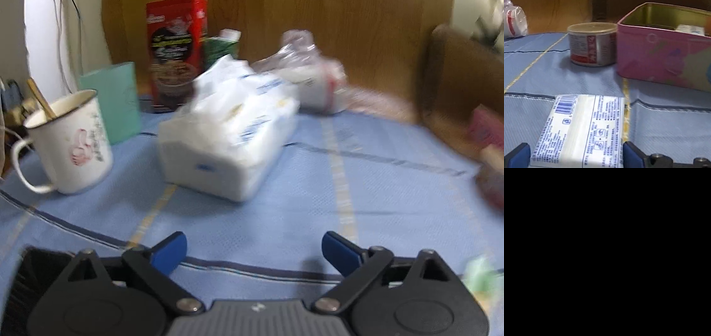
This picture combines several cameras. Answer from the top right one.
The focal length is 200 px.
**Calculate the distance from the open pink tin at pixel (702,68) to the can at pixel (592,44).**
151 millimeters

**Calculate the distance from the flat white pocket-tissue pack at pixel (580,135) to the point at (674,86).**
157 millimeters

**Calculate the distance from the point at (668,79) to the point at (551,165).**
178 millimeters

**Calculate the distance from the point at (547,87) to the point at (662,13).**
372 millimeters

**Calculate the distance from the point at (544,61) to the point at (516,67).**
48 millimeters

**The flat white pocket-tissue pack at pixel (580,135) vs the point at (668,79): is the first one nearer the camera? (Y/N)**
Y

